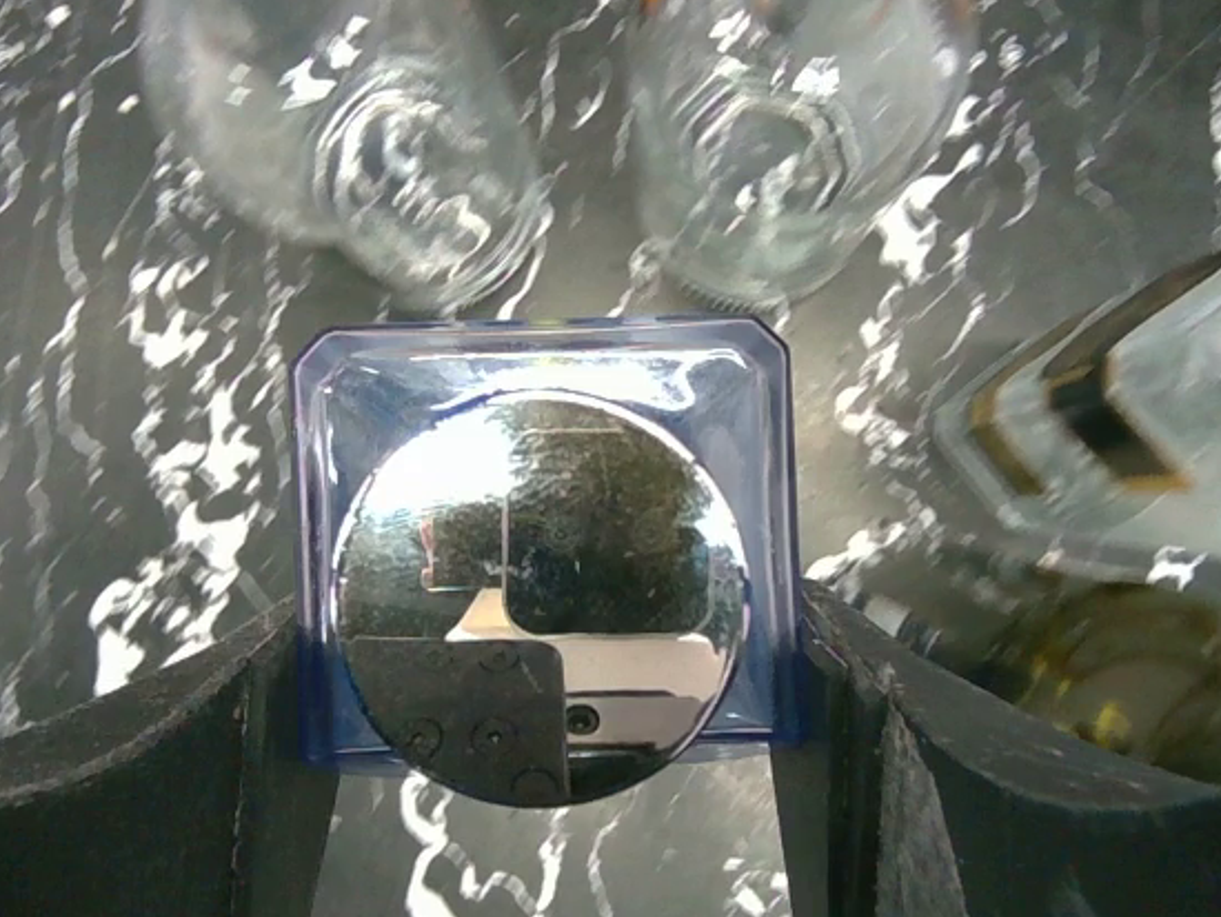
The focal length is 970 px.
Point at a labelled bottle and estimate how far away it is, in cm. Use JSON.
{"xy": [802, 38], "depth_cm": 22.8}
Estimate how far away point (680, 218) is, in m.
0.320
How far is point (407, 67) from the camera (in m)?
0.243
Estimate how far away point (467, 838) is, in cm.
38.9
